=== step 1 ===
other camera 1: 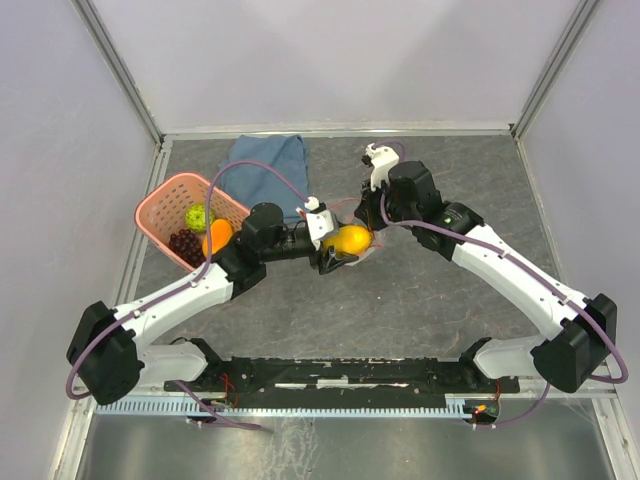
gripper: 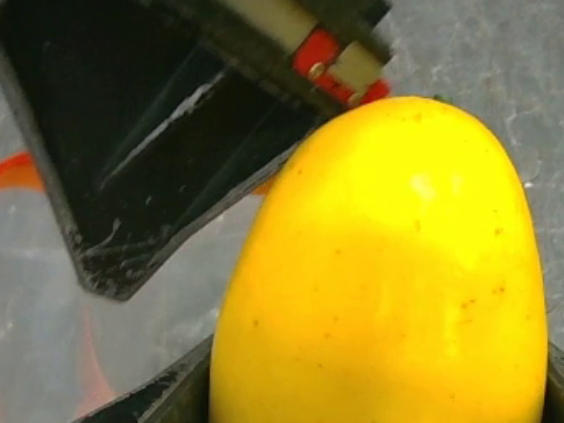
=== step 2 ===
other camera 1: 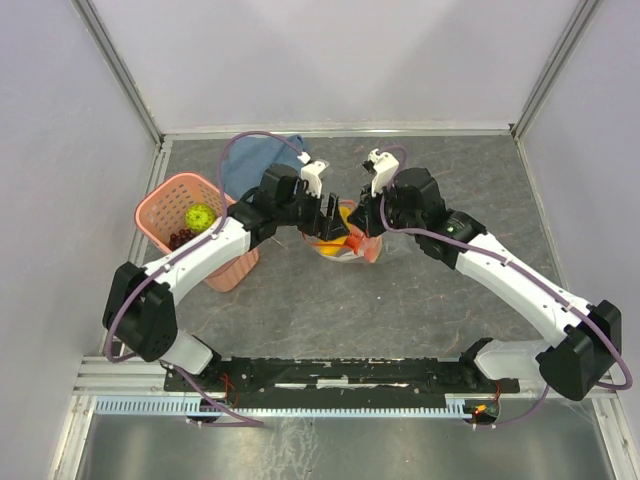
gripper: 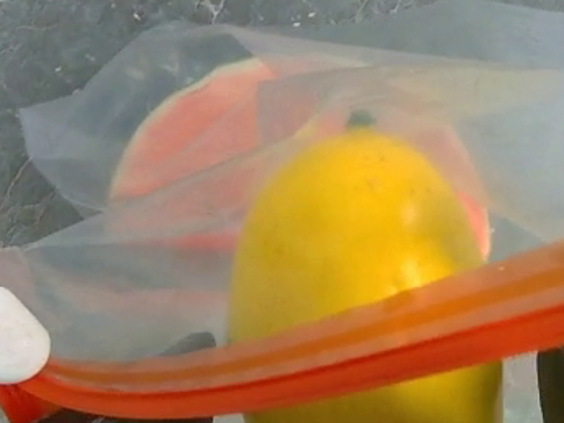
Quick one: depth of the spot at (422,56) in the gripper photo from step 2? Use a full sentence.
Relative to the camera, the spot at (422,56) in the gripper photo from step 2 sits at a depth of 0.354 m.
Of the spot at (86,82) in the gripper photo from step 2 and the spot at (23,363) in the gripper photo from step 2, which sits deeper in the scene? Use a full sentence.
Comparing how far the spot at (86,82) in the gripper photo from step 2 and the spot at (23,363) in the gripper photo from step 2 are from the camera, the farther is the spot at (86,82) in the gripper photo from step 2.
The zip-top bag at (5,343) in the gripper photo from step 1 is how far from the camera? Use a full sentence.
The image puts the zip-top bag at (5,343) in the gripper photo from step 1 at a depth of 0.461 m.
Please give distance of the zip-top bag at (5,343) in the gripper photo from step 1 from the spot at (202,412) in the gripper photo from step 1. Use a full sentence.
The zip-top bag at (5,343) in the gripper photo from step 1 and the spot at (202,412) in the gripper photo from step 1 are 0.392 m apart.
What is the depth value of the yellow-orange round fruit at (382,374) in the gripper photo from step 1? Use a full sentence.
The distance between the lens and the yellow-orange round fruit at (382,374) in the gripper photo from step 1 is 0.088 m.
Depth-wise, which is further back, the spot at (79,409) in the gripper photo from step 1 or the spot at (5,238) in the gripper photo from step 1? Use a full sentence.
Of the spot at (79,409) in the gripper photo from step 1 and the spot at (5,238) in the gripper photo from step 1, the camera is farther from the spot at (5,238) in the gripper photo from step 1.
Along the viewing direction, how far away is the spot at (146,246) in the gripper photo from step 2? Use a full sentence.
From the lens, the spot at (146,246) in the gripper photo from step 2 is about 0.287 m away.
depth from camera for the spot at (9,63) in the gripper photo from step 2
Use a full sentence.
The camera's distance to the spot at (9,63) in the gripper photo from step 2 comes out to 0.294 m.
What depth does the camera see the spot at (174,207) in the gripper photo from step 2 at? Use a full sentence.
The estimated depth of the spot at (174,207) in the gripper photo from step 2 from the camera is 0.291 m.
